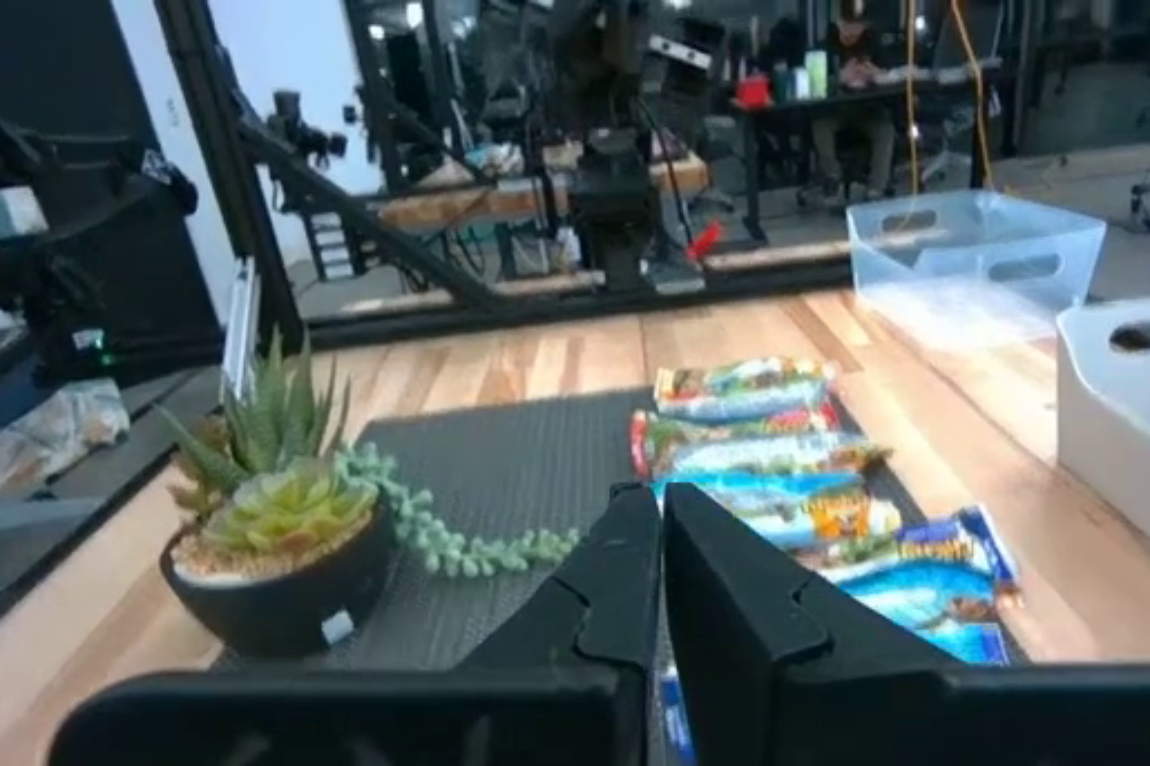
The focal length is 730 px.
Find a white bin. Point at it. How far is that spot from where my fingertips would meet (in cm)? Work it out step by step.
Where the fingertips would meet: at (672, 518), depth ≈ 10.9 cm
White bin: at (972, 257), depth ≈ 54.1 cm
Ahead = object depth - fingertip depth = 54.1 - 10.9 = 43.2 cm
Right of the fingertips ≈ 26.7 cm
Down from the fingertips ≈ -12.1 cm
Straight-line distance = sqrt(ahead^2 + right^2 + down^2) = sqrt(43.2^2 + 26.7^2 + (-12.1)^2) = 52.2 cm
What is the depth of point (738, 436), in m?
0.440
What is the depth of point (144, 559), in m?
0.436
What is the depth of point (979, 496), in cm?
39.0
